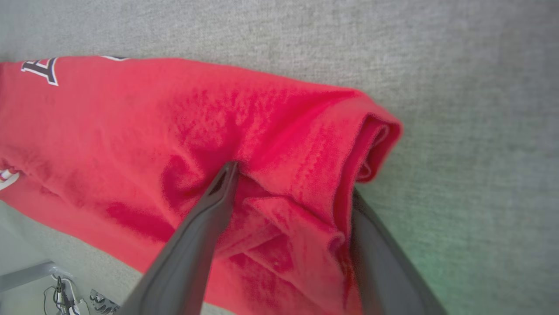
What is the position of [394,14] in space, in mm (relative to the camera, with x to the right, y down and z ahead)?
(43, -52, 78)

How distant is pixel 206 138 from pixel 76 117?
0.122 m

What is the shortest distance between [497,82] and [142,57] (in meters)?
0.168

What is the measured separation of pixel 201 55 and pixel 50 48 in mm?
178

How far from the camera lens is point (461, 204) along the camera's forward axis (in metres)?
0.076

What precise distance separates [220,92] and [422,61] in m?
0.082

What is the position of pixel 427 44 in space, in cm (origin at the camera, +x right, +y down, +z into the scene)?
(5.4, -3.9, 7.5)

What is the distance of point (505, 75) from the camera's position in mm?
67

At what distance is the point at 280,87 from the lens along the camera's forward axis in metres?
0.091

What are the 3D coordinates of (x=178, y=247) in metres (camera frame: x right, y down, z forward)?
(-0.030, 0.028, 0.063)

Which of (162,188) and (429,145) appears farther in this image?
(162,188)

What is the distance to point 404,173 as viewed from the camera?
82mm

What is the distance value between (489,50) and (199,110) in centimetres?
11.4

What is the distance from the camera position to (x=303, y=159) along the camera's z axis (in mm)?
81

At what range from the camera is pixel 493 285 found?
0.245 ft

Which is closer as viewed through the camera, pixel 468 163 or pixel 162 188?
pixel 468 163

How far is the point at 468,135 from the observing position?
0.240ft

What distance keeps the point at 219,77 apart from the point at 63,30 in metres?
0.174

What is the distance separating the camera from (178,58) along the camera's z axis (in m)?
0.111

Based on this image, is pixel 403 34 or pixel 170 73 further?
pixel 170 73

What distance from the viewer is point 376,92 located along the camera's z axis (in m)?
0.082
